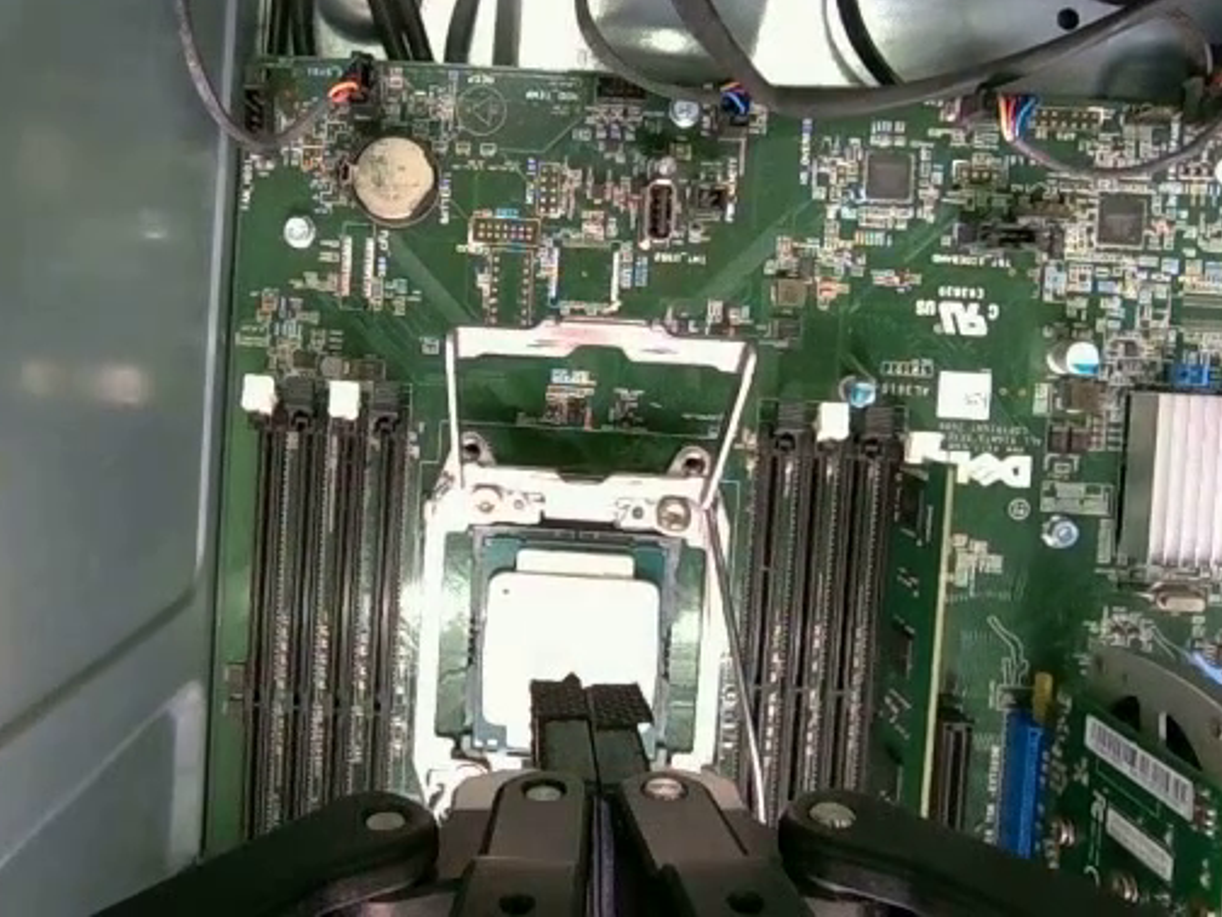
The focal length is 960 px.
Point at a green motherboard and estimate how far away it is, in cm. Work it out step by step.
Position in the image: (954, 311)
Edge pixels: (225, 458), (1124, 460)
Size in pixels = √((1124 − 225)² + (460 − 458)²) = 899 px
True size ≈ 22.6 cm
Depth = focal length × true size ÷ size in pixels = 960 × 22.6 ÷ 899 = 24.1 cm
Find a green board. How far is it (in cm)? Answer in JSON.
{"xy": [825, 243], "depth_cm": 23.9}
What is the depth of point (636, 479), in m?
0.23
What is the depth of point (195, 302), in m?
0.23
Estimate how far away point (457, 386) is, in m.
0.24
